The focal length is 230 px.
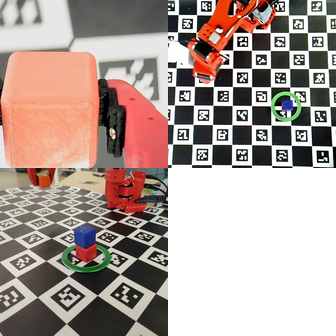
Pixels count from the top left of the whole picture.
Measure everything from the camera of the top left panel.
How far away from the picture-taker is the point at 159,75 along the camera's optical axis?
133 mm

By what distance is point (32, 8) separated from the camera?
0.121 m

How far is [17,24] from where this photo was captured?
12.5 cm

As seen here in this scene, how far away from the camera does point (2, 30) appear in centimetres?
12.6

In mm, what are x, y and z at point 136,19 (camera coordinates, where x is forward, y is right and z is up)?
(120, 28, 35)

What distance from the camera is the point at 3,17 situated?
0.405 feet

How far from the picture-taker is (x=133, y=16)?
0.393 ft

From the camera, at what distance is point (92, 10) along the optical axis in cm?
12.0

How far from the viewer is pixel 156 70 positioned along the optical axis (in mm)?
132
